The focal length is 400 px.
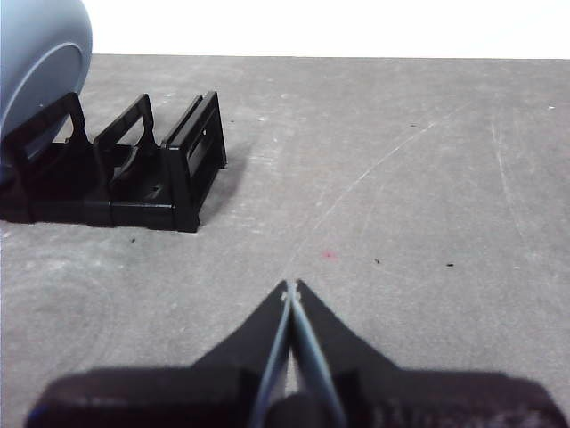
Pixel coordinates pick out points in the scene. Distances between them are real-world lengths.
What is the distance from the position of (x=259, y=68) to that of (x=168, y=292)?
0.496m

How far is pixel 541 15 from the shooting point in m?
0.650

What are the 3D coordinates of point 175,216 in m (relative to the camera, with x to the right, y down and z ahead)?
(-0.095, 0.003, 0.327)

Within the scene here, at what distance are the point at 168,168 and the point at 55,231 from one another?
122 mm

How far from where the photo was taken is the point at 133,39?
0.744m

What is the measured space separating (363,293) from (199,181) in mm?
176

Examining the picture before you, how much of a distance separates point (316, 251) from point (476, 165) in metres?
0.208

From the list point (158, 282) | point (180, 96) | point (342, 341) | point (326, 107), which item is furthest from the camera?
point (180, 96)

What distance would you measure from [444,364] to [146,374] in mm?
217

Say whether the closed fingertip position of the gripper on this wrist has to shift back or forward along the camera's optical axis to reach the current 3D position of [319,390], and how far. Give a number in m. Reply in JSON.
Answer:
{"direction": "back", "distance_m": 0.039}

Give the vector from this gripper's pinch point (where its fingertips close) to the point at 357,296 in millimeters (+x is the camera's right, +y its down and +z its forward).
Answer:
(44, 27, 151)

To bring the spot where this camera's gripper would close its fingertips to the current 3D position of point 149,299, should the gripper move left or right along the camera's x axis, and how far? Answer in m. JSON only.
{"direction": "left", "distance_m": 0.099}

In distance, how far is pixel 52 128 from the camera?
37.1 centimetres

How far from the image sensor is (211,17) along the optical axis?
70.9 centimetres

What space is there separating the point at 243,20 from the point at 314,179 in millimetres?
450

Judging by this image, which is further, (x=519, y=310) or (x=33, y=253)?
(x=33, y=253)

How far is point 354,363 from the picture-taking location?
80 mm

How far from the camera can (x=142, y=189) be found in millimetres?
371

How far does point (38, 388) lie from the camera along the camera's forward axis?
0.735 ft

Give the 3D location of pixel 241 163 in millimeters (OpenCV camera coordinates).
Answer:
(-53, -52, 423)

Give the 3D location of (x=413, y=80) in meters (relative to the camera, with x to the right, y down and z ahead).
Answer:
(0.184, -0.200, 0.609)

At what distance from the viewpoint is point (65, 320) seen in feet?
0.857

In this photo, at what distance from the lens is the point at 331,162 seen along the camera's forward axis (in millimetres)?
420

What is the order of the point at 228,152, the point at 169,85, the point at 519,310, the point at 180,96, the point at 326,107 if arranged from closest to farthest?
the point at 519,310 → the point at 228,152 → the point at 326,107 → the point at 180,96 → the point at 169,85

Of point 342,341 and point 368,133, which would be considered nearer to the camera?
point 342,341

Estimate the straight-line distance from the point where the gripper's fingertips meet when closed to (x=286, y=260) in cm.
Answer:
18.0

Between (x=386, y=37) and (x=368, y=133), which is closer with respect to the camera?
(x=368, y=133)
